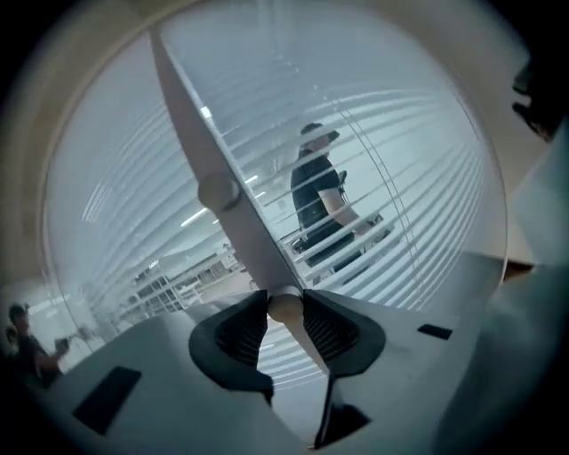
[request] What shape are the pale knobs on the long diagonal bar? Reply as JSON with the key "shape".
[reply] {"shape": "round"}
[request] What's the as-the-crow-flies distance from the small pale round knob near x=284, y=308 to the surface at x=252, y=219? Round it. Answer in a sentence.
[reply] The 3D distance between the small pale round knob near x=284, y=308 and the surface at x=252, y=219 comes to 3 inches.
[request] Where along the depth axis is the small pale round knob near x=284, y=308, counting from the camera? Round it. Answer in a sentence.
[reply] The distance between the camera and the small pale round knob near x=284, y=308 comes out to 3 inches.
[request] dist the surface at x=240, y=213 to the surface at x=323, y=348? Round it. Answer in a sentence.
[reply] The 3D distance between the surface at x=240, y=213 and the surface at x=323, y=348 comes to 4 inches.
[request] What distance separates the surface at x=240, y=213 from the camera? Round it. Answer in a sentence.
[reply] In camera coordinates, the surface at x=240, y=213 has a depth of 4 inches.
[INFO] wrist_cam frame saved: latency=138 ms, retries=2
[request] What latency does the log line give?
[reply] 138 ms
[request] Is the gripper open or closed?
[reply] It is partly open, with part of the bar between its black jaws.
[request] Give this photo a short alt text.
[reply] Black gripper jaws at a bar, with blinds behind
